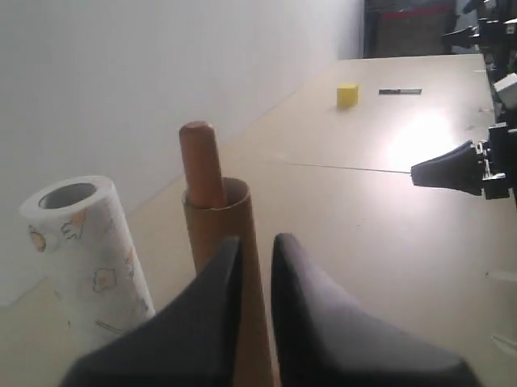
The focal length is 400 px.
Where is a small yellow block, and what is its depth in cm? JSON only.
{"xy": [346, 94], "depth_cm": 139.5}
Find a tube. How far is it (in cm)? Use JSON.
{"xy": [222, 217], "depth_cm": 26.9}
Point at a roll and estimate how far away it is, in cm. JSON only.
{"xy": [85, 250], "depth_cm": 34.5}
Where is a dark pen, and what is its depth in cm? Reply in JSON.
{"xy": [400, 91], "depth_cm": 147.7}
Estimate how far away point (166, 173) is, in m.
0.913
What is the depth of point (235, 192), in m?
0.290
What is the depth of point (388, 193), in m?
0.794
